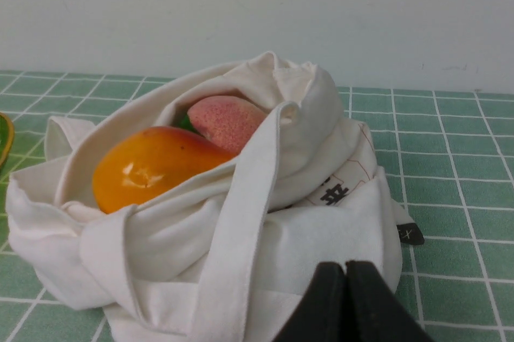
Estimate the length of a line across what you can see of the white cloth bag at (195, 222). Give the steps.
Real span ≈ 21.8 cm
Edge pixels: (36, 272), (380, 166)
Span in the image = √((380 − 36)² + (272 − 166)²) = 360 px
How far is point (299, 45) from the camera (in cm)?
55.4
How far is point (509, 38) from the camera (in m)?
0.533
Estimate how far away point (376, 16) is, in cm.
52.5
